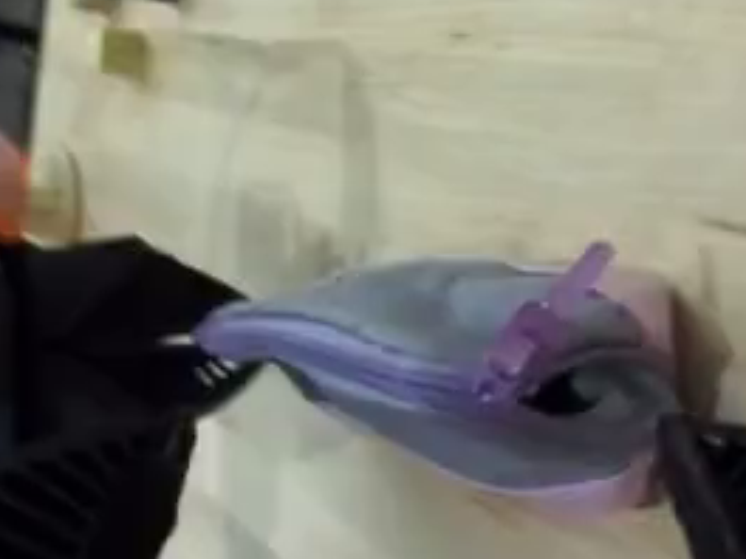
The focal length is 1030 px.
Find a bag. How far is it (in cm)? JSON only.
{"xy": [490, 359], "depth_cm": 30.0}
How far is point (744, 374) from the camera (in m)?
0.327
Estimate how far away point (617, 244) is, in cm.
37.3
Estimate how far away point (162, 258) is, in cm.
44.4
